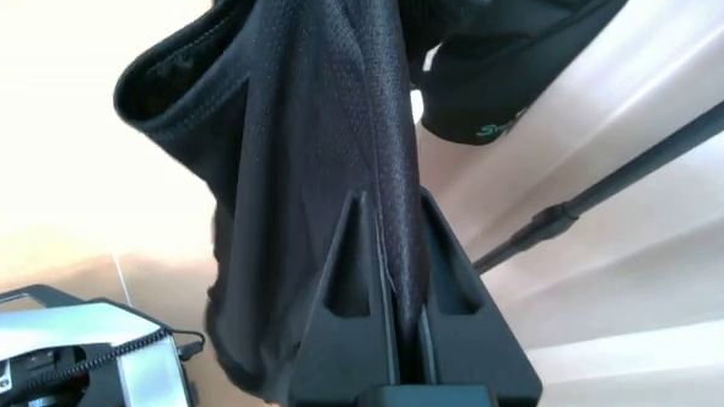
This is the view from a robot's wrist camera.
1. Checking: how far is point <71, 291> from my camera right now?
About 92.7 centimeters from the camera.
2. Depth of point <684, 248> from the viewer?
Point <684, 248> sits about 60.1 centimeters away.
3. If I'm looking through this camera, how far away is point <0, 321>?
Estimated at 68.5 centimeters.
4. Depth of point <630, 296> from the viewer?
Its depth is about 68.8 centimeters.
5. How far are point <0, 321> and point <630, 296> from each other?
Close to 111.4 centimeters.
6. Along the viewing direction, how far away is point <131, 7>?
The camera is 134.6 centimeters from point <131, 7>.
7. What's the z-distance of point <12, 68> from the camera?
I'd say 111.5 centimeters.
